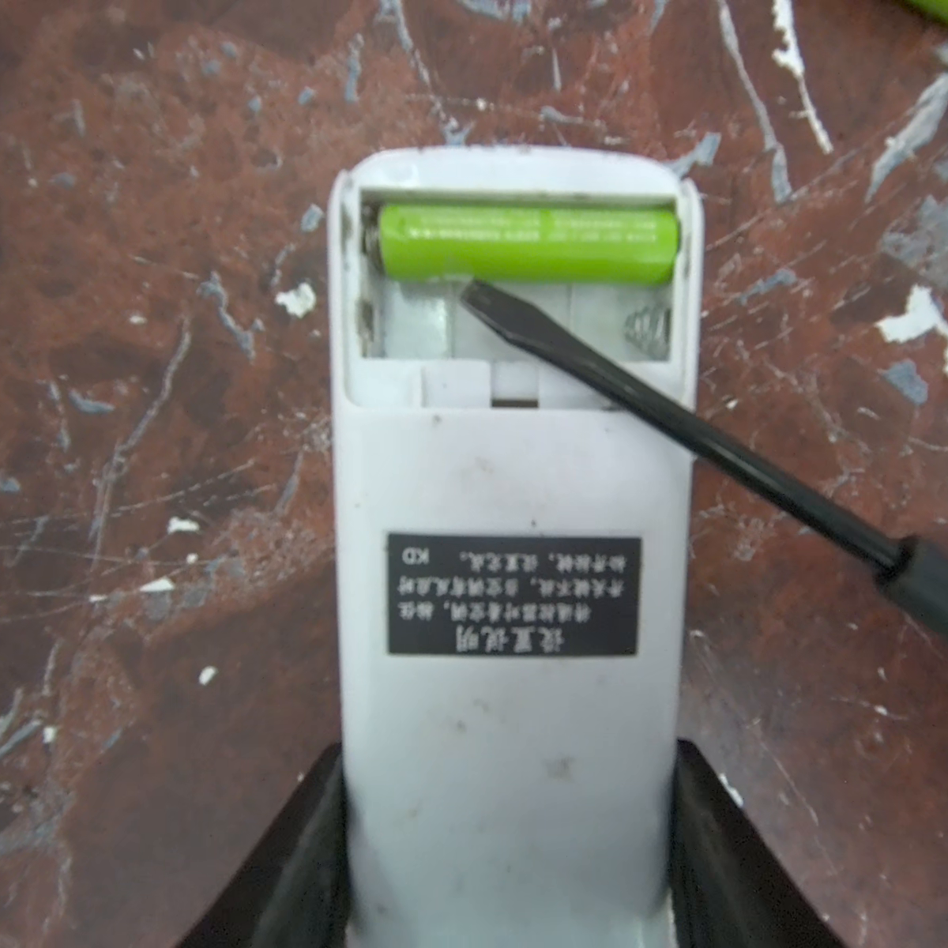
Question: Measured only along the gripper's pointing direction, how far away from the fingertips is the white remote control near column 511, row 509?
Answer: The white remote control near column 511, row 509: 0.2 inches.

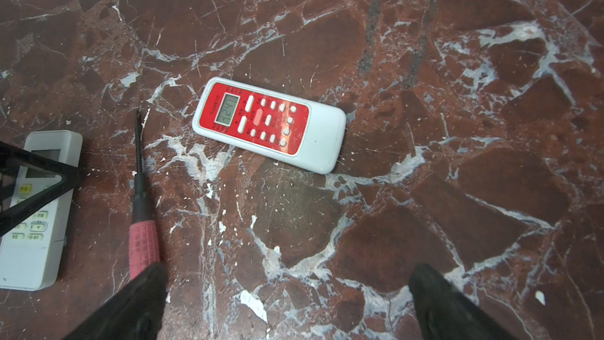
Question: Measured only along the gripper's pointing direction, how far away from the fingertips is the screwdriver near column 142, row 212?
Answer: The screwdriver near column 142, row 212: 4.0 inches.

